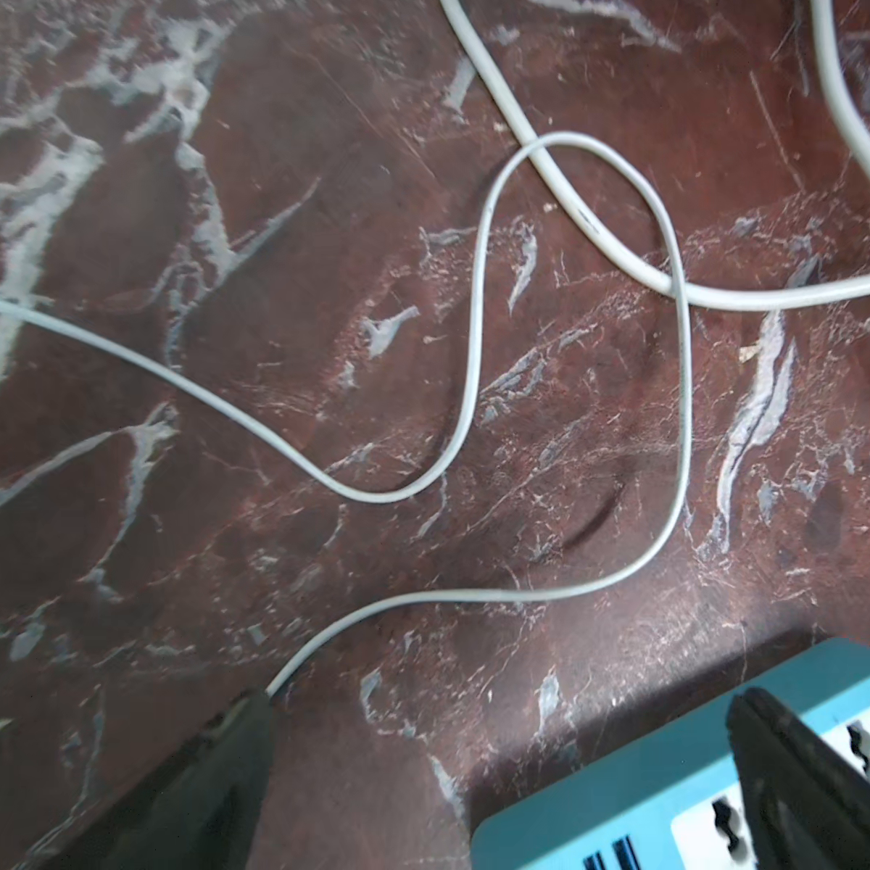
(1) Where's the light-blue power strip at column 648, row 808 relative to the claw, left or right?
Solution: Right.
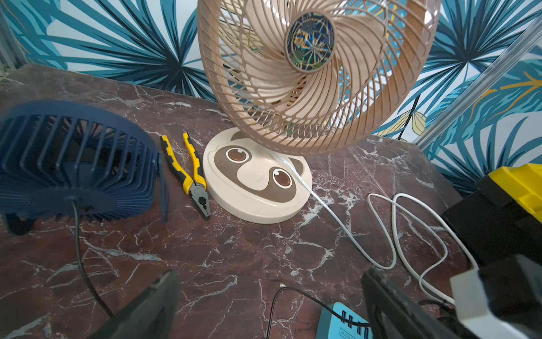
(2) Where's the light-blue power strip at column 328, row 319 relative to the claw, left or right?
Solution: Right.
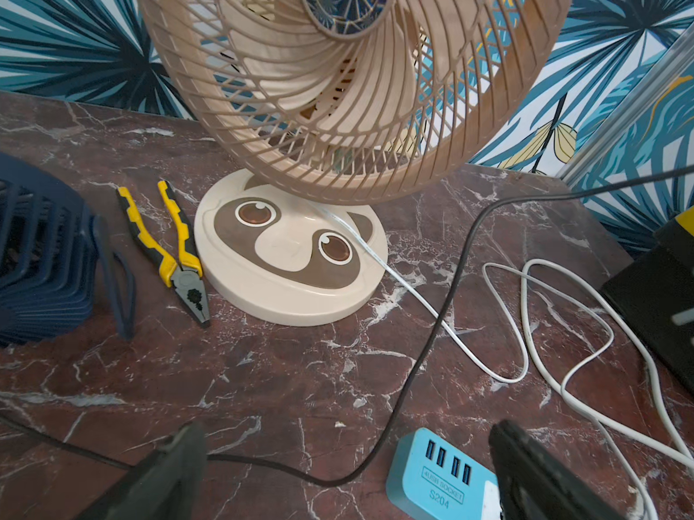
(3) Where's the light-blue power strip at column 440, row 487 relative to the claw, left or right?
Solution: Right.
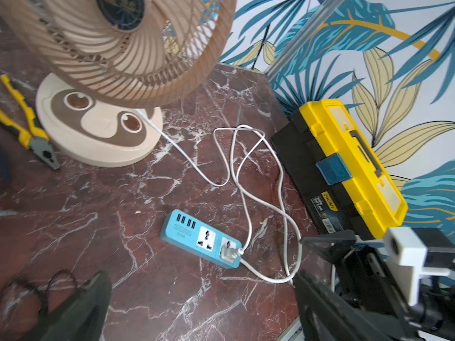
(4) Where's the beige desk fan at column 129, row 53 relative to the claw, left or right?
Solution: Left.
